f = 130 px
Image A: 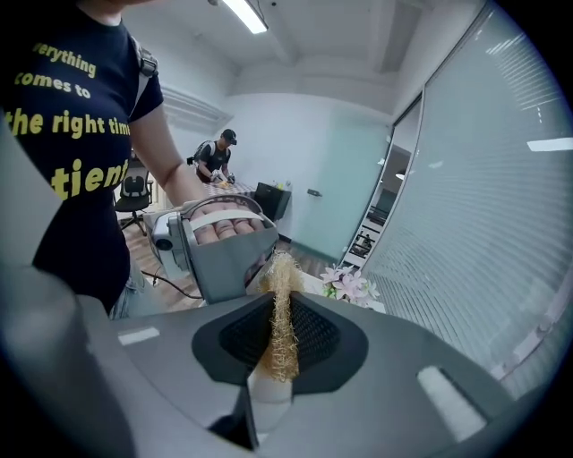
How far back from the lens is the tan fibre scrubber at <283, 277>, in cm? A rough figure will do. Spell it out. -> ten centimetres
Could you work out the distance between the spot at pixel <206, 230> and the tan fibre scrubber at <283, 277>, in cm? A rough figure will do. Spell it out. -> eight centimetres
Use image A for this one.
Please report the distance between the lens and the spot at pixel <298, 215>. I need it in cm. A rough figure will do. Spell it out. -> two hundred twenty centimetres
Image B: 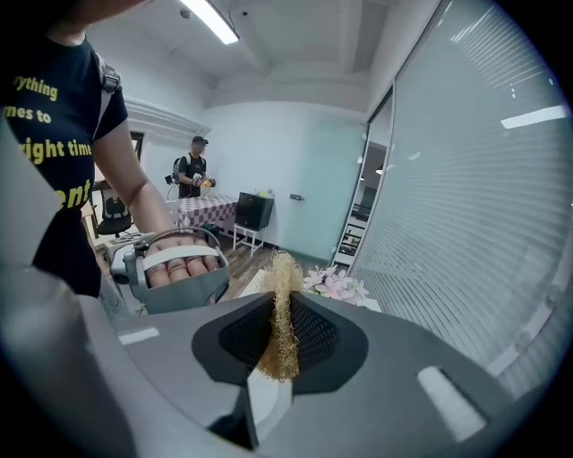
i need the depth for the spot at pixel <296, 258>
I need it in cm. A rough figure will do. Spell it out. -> two hundred thirty-one centimetres
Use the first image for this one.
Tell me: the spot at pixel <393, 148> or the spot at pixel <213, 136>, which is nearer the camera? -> the spot at pixel <393, 148>
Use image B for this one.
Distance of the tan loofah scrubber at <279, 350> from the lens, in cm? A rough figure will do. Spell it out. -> nine centimetres
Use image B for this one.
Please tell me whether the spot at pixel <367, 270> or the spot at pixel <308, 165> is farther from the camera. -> the spot at pixel <308, 165>
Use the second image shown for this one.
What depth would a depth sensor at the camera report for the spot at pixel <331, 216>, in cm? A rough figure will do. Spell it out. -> one hundred ninety-eight centimetres
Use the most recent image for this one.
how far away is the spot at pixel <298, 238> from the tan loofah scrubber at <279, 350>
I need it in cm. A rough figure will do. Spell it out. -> two hundred thirteen centimetres
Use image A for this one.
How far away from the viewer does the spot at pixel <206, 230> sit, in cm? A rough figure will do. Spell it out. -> eleven centimetres
